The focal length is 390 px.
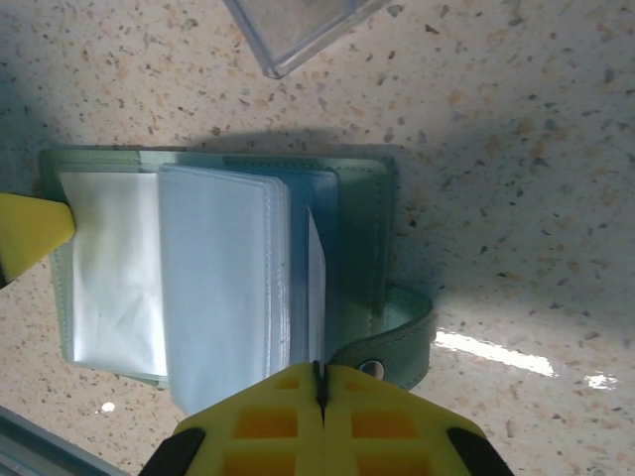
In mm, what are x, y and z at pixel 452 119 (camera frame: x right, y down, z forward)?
(38, -35, 109)

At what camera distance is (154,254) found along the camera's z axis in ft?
0.53

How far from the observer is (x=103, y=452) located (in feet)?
0.71

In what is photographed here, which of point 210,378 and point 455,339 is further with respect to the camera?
point 210,378

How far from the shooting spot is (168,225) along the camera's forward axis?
0.470ft

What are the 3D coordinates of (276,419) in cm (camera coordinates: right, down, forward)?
(-0.8, 3.2, 7.1)

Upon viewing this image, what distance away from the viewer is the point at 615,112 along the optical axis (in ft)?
0.31

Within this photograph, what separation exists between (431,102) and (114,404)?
209 mm

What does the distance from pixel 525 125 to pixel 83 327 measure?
196mm

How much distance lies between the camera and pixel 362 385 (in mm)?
79

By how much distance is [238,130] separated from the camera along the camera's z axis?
5.36 inches

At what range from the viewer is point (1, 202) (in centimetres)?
14.3

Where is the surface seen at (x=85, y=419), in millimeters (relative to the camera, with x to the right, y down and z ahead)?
(-131, 100, 216)

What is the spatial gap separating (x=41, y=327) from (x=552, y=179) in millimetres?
250

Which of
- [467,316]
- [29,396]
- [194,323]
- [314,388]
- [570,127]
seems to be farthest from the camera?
[29,396]

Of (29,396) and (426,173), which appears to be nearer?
(426,173)

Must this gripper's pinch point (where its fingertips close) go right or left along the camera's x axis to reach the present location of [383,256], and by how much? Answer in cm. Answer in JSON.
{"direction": "right", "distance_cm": 2.0}

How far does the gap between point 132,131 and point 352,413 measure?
140 mm

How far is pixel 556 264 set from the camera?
108 millimetres

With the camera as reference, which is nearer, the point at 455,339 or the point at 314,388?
the point at 314,388

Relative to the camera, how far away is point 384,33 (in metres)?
0.11

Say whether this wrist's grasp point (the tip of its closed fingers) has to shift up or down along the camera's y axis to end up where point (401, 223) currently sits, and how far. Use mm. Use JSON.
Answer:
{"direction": "up", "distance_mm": 40}

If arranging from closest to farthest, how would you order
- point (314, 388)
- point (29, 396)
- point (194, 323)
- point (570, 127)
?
point (314, 388) → point (570, 127) → point (194, 323) → point (29, 396)

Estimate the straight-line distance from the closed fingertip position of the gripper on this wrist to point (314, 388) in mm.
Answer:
17

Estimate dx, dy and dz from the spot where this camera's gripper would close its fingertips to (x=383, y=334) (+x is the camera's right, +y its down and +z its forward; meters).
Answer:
(0.016, -0.009, 0.013)

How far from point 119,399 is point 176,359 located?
72 millimetres

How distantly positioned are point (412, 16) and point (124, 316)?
0.533 feet
